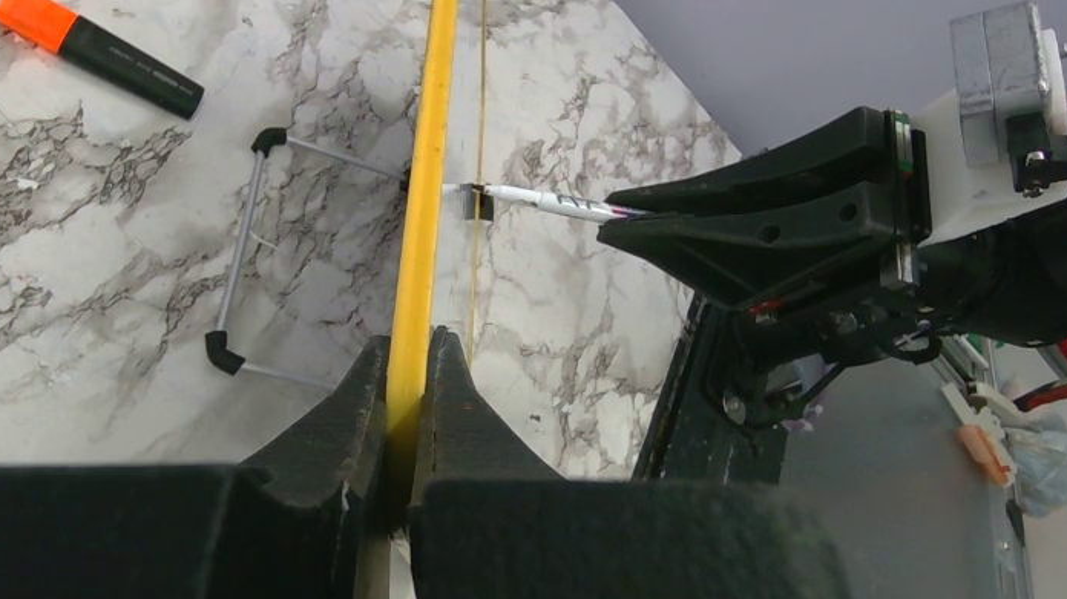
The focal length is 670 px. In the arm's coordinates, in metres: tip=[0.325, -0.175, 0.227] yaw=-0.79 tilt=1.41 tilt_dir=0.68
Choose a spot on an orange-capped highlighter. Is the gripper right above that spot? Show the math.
Orange-capped highlighter: at (32, 16)
Where the gripper would land: (179, 495)
Gap right in the picture: about -0.121 m
Gap up in the picture: about 0.220 m
Picture right, in the arm's axes = (cos(yaw), sin(yaw)) = (cos(-0.79), sin(-0.79)) = (0.704, -0.710)
Picture up, in the arm's axes = (-sin(yaw), cos(yaw)) = (0.710, 0.704)
Move = gap right * picture right + gap up * picture up = -0.121 * (0.704, -0.710) + 0.220 * (0.710, 0.704) = (0.071, 0.241) m
New position = tip + move = (0.325, -0.175) + (0.071, 0.241) = (0.396, 0.066) m
Distance to move = sqrt(0.071^2 + 0.241^2) = 0.251 m
Lined up (within 0.02 m)? 0.251 >= 0.02, so no
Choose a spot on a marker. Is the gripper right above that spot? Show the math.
Marker: at (560, 204)
Where the gripper would land: (179, 495)
Gap right in the picture: about 0.129 m
Gap up in the picture: about 0.131 m
Picture right, in the arm's axes = (cos(yaw), sin(yaw)) = (cos(-0.79), sin(-0.79)) = (0.704, -0.710)
Picture up, in the arm's axes = (-sin(yaw), cos(yaw)) = (0.710, 0.704)
Move = gap right * picture right + gap up * picture up = 0.129 * (0.704, -0.710) + 0.131 * (0.710, 0.704) = (0.184, 0.001) m
New position = tip + move = (0.325, -0.175) + (0.184, 0.001) = (0.509, -0.174) m
Distance to move = sqrt(0.184^2 + 0.001^2) = 0.184 m
Lined up (within 0.02 m)? 0.184 >= 0.02, so no
